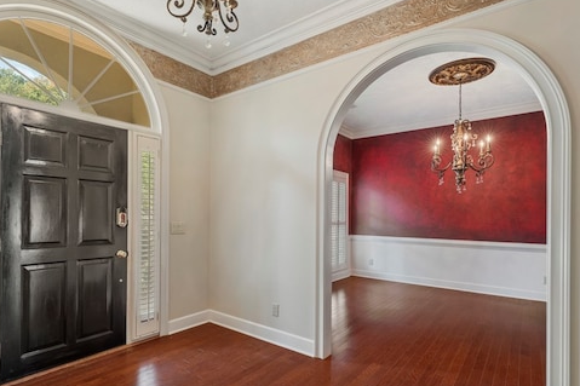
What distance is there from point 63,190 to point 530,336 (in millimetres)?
4911

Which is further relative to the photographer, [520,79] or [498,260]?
[498,260]

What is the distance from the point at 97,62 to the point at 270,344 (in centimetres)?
325

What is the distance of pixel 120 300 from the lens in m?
2.96

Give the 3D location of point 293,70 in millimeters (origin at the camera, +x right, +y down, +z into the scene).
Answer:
(26, -1213, 3284)

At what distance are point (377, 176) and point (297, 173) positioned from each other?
13.0ft

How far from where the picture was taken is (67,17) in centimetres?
279

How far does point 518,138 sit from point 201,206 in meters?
5.15

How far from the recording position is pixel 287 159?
3259 mm

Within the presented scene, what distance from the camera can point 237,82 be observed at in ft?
12.2

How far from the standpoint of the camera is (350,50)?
2.94 metres

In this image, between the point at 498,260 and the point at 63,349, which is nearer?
the point at 63,349

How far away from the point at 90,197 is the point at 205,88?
73.4 inches

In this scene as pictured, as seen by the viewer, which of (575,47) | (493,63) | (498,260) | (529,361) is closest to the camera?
(575,47)

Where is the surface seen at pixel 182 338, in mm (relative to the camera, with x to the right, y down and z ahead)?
(-1162, 1567, 3239)

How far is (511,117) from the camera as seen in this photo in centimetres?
546

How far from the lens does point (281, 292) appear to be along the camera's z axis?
10.5 feet

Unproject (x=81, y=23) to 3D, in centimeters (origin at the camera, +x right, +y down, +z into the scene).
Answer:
(-187, -150, 288)

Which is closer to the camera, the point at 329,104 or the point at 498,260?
the point at 329,104

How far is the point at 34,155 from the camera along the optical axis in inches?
99.0

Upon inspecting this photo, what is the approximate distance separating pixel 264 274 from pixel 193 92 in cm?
226

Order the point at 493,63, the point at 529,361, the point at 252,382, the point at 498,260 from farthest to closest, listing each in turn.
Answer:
the point at 498,260, the point at 493,63, the point at 529,361, the point at 252,382

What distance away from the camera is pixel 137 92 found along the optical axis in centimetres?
332
